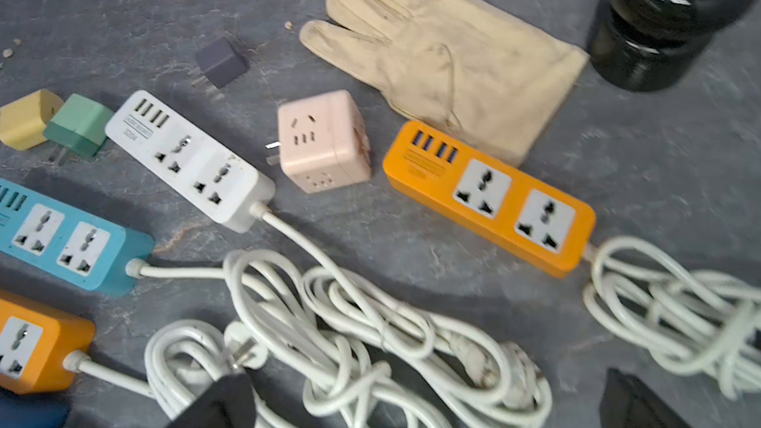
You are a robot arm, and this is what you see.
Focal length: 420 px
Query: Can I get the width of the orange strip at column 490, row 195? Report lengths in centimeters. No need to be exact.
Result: 5 centimeters
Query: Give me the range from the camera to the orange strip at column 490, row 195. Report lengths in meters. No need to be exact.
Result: 0.31 meters
